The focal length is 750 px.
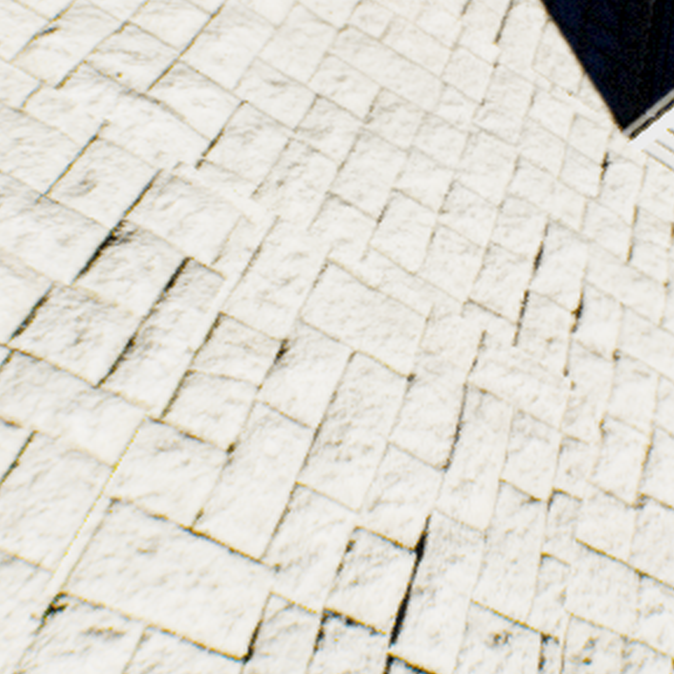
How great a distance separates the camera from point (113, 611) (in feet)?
12.1

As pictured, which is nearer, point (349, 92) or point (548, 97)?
point (349, 92)

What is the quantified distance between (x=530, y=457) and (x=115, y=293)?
255 centimetres

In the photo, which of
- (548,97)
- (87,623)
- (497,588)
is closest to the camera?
(87,623)

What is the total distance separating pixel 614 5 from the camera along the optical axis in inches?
262

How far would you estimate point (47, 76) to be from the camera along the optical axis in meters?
4.32

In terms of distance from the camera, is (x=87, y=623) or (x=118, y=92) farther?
(x=118, y=92)

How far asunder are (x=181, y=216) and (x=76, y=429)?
1.23m

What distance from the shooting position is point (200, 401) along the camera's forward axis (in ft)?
13.4

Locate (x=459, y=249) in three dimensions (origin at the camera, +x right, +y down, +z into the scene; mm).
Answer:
(840, -608, 4970)

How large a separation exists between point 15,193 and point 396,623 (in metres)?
2.90

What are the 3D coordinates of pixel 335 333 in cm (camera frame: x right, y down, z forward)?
(2, -6, 445)

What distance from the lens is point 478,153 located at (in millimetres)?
5319

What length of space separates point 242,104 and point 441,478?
8.44ft

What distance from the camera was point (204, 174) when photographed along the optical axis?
4.47 m

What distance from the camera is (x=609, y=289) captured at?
5.35m

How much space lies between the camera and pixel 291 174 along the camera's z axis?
468 centimetres

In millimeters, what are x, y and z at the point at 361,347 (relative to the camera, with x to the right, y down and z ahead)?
(169, 27, 4481)

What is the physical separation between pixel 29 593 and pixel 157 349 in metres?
1.13

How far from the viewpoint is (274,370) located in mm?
4257

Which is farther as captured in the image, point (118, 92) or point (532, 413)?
point (532, 413)

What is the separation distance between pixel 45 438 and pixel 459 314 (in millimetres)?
2370

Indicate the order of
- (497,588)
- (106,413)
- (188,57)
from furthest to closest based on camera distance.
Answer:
(188,57) > (497,588) > (106,413)
